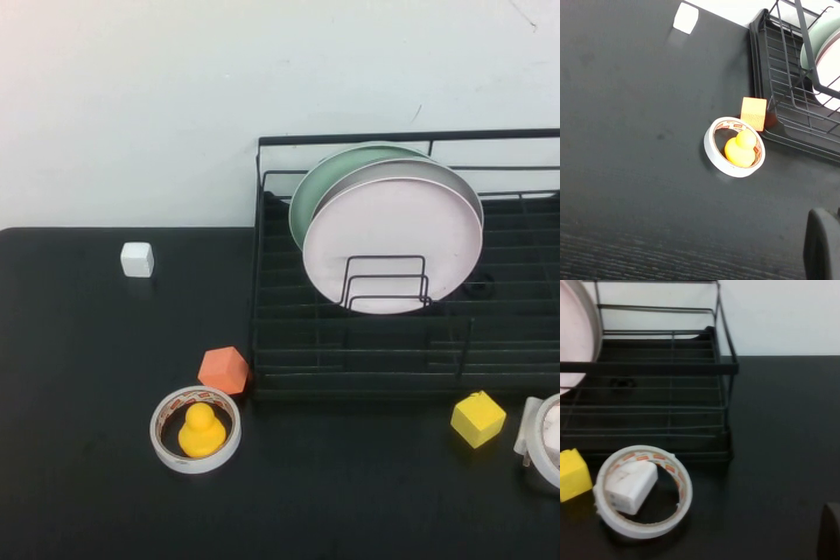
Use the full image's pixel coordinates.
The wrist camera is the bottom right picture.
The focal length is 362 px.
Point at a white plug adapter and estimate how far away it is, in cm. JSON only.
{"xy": [631, 486], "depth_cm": 37.5}
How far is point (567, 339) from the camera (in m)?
0.51
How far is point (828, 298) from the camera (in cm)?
64.1
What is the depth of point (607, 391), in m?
0.54
